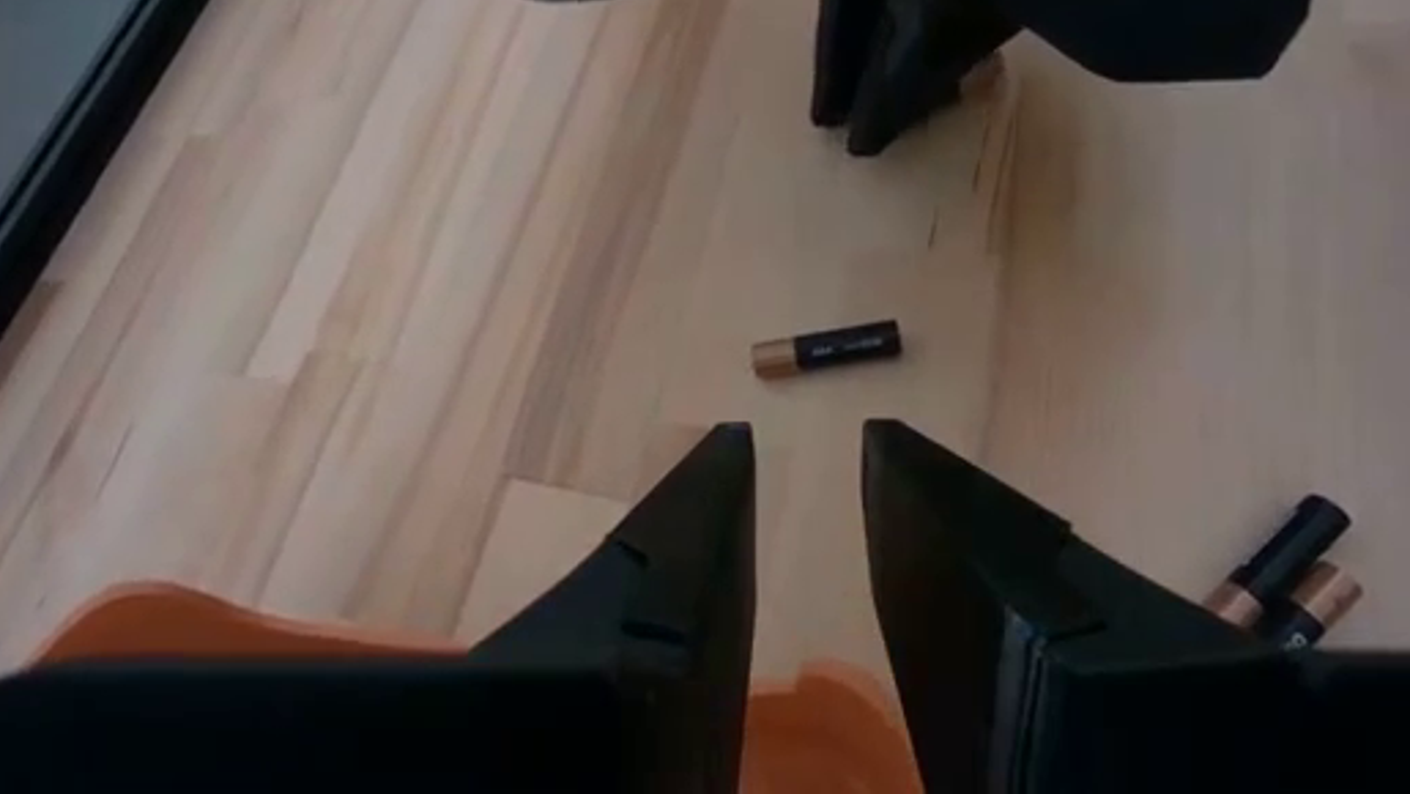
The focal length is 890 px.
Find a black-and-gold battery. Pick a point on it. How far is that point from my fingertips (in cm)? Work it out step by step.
Where the fingertips would meet: pixel (797, 464), depth ≈ 11.0 cm
Black-and-gold battery: pixel (784, 357), depth ≈ 25.8 cm
Ahead = object depth − fingertip depth = 25.8 − 11.0 = 14.8 cm
Right of the fingertips ≈ 1.0 cm
Down from the fingertips ≈ -0.5 cm
Straight-line distance = √(ahead² + right² + down²) = √(14.8² + 1.0² + (-0.5)²) = 14.8 cm
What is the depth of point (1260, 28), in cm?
18.5
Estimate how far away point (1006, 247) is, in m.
0.263
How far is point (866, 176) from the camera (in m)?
0.287
